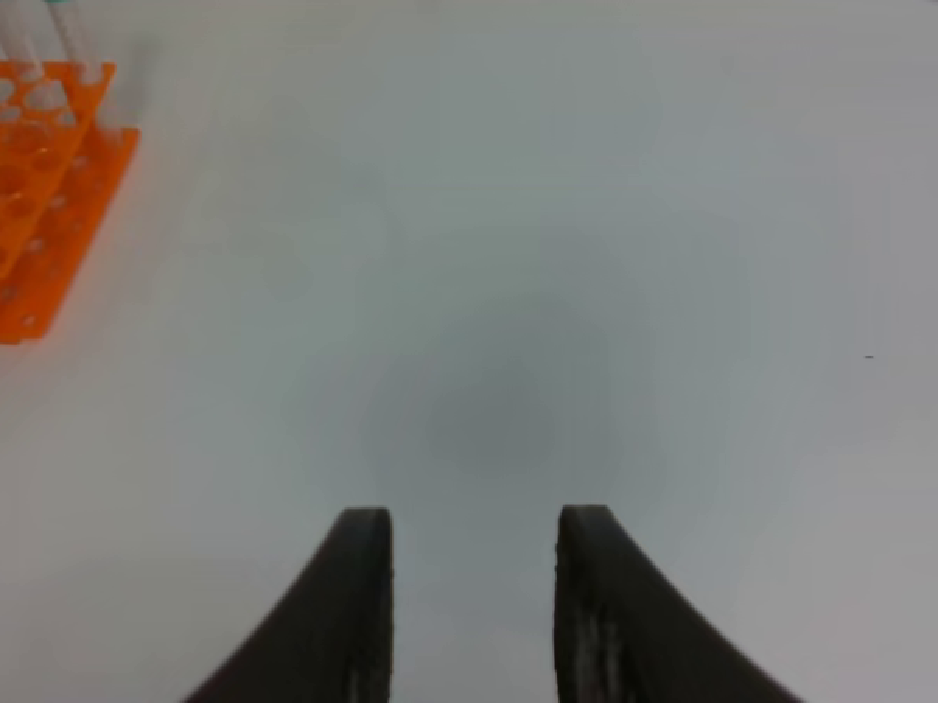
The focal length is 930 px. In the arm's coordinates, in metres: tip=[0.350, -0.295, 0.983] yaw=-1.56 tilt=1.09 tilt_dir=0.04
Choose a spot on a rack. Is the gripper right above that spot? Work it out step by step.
Rack: pixel (5, 221)
Spot straight below the gripper: below the picture
Offset right in the picture ~ -0.209 m
Offset up in the picture ~ 0.264 m
Picture right, in the arm's axes = (cos(yaw), sin(yaw)) = (cos(-1.56), sin(-1.56)) = (0.011, -1.000)
Picture up, in the arm's axes = (-sin(yaw), cos(yaw)) = (1.000, 0.011)
Move = offset right * picture right + offset up * picture up = -0.209 * (0.011, -1.000) + 0.264 * (1.000, 0.011) = (0.262, 0.212) m
New position = tip + move = (0.350, -0.295) + (0.262, 0.212) = (0.612, -0.083) m
Distance to move = sqrt(0.262**2 + 0.212**2) = 0.337 m
Lined up (within 0.02 m)? 0.337 >= 0.02, so no
